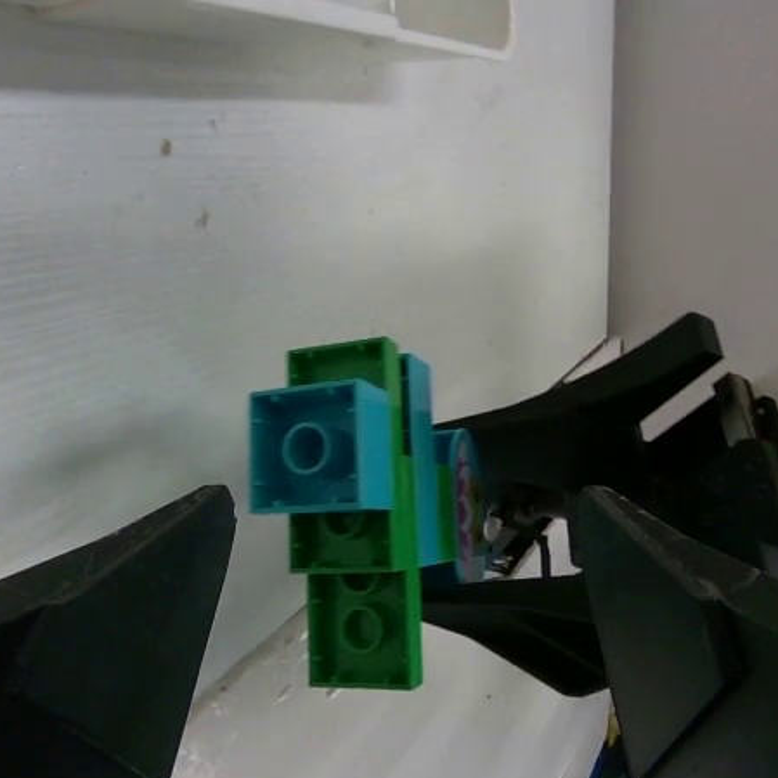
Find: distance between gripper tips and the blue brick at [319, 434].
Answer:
2.5 centimetres
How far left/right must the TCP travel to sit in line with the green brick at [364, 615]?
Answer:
left 1.4 centimetres
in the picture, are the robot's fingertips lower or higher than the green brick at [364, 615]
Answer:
higher
